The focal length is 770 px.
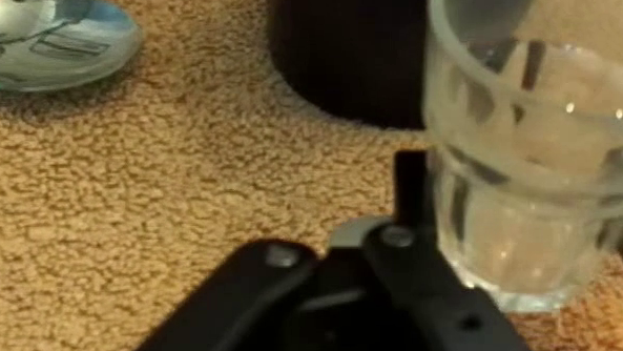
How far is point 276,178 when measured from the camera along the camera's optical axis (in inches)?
8.20

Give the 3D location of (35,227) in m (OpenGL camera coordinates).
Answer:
(-0.068, -0.012, -0.200)

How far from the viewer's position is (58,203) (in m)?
0.20

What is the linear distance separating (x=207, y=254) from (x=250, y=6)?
93 mm

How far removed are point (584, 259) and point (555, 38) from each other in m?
0.04

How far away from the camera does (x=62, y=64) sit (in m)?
0.21

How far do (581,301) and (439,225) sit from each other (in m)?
0.06

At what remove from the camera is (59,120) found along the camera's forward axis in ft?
0.71

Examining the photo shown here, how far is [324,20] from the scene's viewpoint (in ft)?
0.66

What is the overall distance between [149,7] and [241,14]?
2.9 cm

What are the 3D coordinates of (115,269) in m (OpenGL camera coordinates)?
(-0.047, -0.022, -0.192)

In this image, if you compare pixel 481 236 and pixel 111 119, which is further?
pixel 111 119

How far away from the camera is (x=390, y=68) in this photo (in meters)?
0.20

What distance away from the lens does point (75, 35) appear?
0.706ft

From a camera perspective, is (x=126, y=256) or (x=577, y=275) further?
(x=126, y=256)

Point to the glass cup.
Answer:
(576, 147)

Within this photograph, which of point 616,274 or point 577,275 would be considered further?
point 616,274

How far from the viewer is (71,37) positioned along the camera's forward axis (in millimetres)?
215
